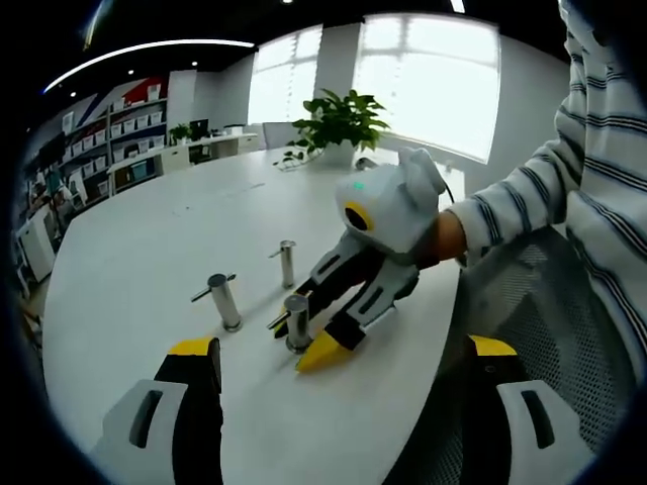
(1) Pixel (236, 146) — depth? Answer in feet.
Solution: 9.2
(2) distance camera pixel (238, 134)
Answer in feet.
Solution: 9.6
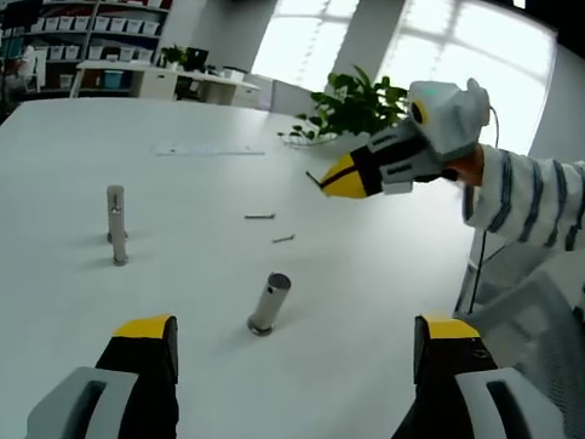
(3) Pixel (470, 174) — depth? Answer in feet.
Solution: 0.8
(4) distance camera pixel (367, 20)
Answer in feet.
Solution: 7.6
